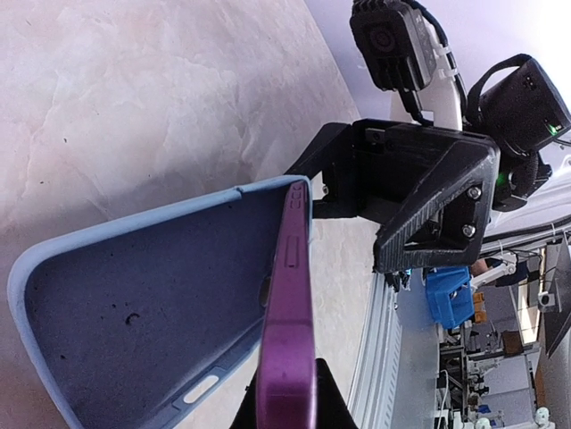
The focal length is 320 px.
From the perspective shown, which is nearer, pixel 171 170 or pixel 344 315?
pixel 171 170

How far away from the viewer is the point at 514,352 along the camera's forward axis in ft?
8.896

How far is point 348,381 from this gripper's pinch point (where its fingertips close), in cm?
18.2

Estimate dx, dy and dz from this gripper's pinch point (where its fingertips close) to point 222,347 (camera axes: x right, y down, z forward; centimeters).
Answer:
(-2.9, 0.6, 3.2)

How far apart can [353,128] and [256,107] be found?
0.233 feet

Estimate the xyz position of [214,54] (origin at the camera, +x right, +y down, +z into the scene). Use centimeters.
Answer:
(-4.8, -10.6, 18.8)

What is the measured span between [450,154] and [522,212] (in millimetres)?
653

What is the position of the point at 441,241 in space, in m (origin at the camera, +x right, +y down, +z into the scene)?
(0.077, 0.013, 0.143)

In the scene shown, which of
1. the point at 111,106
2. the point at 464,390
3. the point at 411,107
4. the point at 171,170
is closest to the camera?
the point at 111,106

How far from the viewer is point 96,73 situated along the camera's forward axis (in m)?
0.108

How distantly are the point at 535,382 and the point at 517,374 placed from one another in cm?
44.7

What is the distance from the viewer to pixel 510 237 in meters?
0.619

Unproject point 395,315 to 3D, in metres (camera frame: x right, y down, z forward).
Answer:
(0.149, 0.137, 0.399)

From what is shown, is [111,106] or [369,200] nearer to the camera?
[111,106]

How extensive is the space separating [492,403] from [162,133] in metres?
4.114

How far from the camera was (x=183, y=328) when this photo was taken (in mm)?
109

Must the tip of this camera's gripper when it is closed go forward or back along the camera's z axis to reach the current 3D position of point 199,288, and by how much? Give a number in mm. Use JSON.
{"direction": "forward", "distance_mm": 21}

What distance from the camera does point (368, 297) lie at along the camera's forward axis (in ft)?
1.083

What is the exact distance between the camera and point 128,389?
0.279 feet

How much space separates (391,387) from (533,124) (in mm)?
319

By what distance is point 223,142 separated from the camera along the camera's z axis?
0.177m

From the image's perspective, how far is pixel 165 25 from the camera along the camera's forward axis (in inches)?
5.93

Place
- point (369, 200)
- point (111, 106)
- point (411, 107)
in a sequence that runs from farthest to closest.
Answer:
point (369, 200) > point (411, 107) > point (111, 106)

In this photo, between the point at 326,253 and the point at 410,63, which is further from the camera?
the point at 326,253

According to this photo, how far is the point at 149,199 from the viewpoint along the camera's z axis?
123 mm

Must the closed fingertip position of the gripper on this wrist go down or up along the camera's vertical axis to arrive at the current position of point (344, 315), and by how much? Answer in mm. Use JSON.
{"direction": "down", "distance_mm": 37}

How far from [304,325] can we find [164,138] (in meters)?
0.114
